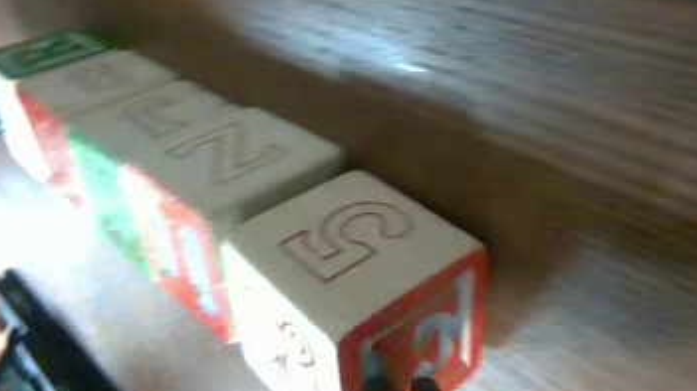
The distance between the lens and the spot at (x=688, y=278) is 8 cm.
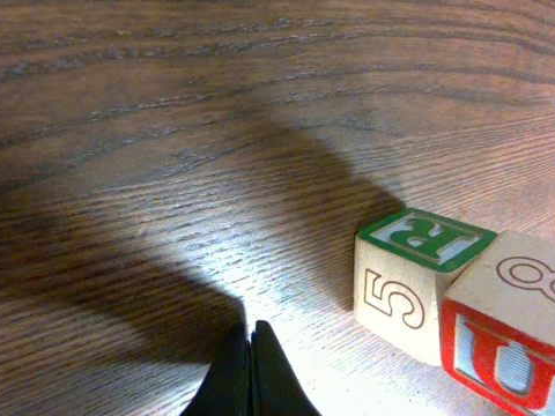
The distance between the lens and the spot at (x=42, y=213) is 6 cm.
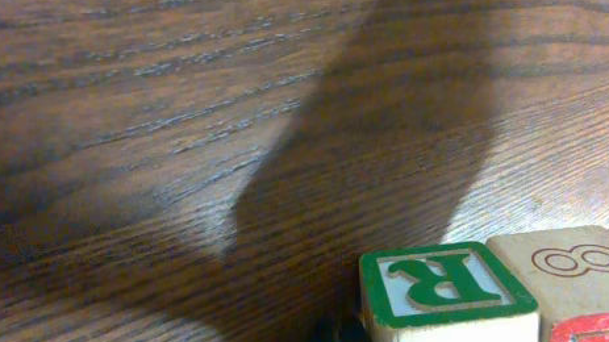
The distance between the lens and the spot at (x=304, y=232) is 9 cm.
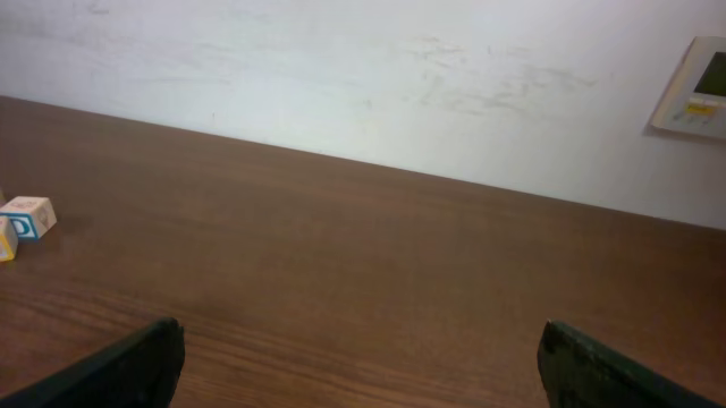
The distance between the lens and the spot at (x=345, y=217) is 48 cm.
